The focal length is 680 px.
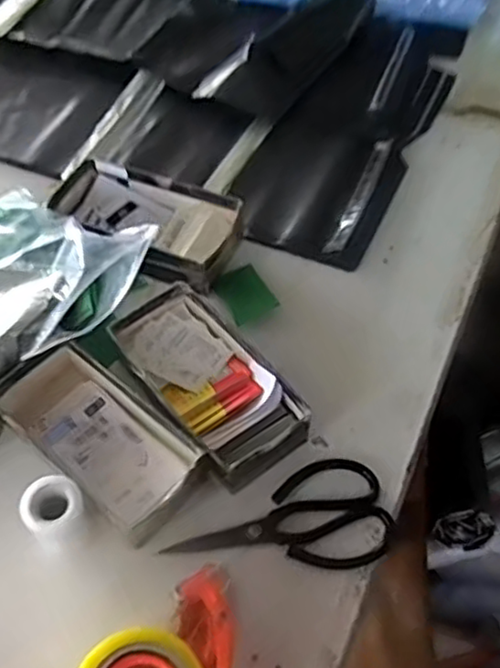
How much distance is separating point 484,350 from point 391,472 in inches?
18.59

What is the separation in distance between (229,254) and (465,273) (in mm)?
286

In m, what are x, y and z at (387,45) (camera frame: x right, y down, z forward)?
(0.207, -0.438, 1.087)

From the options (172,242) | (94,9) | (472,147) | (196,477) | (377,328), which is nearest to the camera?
(196,477)

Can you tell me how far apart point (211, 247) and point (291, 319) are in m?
0.14

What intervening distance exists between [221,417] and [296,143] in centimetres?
47.2

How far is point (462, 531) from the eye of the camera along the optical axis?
2.956 feet

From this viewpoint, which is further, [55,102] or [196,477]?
[55,102]

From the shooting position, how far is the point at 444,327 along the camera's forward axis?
0.79 meters

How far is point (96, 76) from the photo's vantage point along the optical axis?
1.07 metres

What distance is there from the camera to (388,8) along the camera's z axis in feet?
3.74

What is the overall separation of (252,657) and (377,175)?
0.64m

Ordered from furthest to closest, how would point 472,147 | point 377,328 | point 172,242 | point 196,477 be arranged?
point 472,147 > point 172,242 > point 377,328 > point 196,477

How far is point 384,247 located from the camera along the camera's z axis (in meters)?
0.87

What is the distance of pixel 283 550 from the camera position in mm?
626

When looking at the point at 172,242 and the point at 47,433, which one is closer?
the point at 47,433

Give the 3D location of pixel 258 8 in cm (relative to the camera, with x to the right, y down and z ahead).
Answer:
(1.1, -52.4, 114.6)

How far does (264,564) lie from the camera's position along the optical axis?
2.032 ft

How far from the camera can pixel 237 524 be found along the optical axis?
0.64 meters

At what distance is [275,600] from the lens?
601mm

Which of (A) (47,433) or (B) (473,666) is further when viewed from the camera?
(B) (473,666)

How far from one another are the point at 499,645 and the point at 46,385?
0.64 meters

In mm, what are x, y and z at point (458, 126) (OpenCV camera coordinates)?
(298, -295, 1021)
